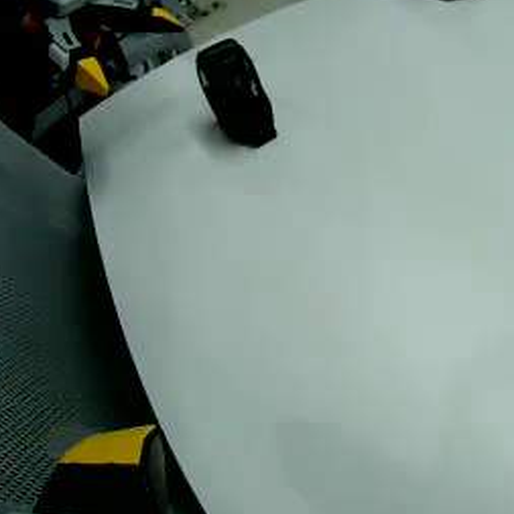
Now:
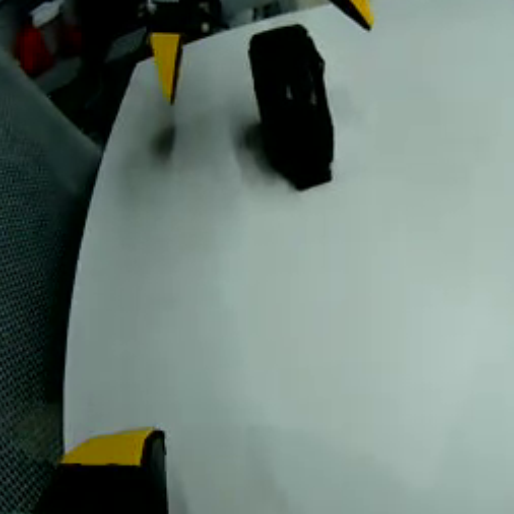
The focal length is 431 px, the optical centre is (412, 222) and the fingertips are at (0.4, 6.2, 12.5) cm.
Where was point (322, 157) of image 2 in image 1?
[268, 128]
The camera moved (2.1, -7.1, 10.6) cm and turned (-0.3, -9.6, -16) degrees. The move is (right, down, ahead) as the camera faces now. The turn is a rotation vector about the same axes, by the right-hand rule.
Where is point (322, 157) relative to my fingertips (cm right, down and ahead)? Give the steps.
Same point in image 1: (268, 128)
Lens distortion: too large to triangulate
Depth ≈ 27.2 cm
Right of the camera ≈ -5.8 cm
Down from the camera ≈ -4.2 cm
Offset = (right, down, depth) − fingertips = (-5.8, -4.2, 27.2) − (0.4, 6.2, 12.5) = (-6.2, -10.4, 14.7) cm
Is that point where the fingertips would close? no
